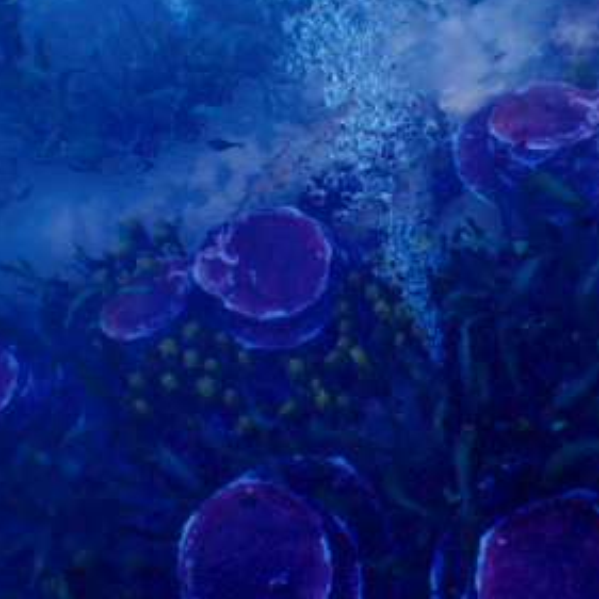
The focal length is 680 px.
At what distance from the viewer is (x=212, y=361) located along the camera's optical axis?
584cm

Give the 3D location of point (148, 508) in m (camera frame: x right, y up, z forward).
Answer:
(-1.08, -1.45, 5.57)

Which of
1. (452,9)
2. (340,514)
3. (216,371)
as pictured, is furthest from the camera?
(452,9)

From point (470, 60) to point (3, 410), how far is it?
20.2 ft

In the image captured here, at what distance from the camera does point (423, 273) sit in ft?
19.4

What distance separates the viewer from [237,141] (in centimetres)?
745

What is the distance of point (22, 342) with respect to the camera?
696cm

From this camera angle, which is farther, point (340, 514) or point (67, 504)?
point (67, 504)

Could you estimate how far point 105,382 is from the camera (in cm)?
603

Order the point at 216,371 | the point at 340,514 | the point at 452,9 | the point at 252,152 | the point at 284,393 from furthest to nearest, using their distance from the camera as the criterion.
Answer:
the point at 452,9 > the point at 252,152 > the point at 216,371 > the point at 284,393 > the point at 340,514

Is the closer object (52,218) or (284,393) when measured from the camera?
(284,393)

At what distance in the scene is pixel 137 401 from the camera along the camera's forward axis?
5.67m

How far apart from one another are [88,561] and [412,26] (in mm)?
6887

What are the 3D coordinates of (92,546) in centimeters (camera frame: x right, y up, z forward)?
(-148, -172, 565)

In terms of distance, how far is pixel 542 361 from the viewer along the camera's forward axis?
5.26 metres

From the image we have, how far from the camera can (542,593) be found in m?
3.53

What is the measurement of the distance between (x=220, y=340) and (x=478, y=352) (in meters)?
2.14

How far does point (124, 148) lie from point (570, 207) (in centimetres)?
482

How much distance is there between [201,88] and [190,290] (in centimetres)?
245

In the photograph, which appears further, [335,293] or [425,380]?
[335,293]

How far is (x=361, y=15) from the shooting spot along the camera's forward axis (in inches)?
316

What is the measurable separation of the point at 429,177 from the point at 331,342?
199cm

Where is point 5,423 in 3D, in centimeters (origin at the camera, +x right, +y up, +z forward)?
(-245, -95, 636)
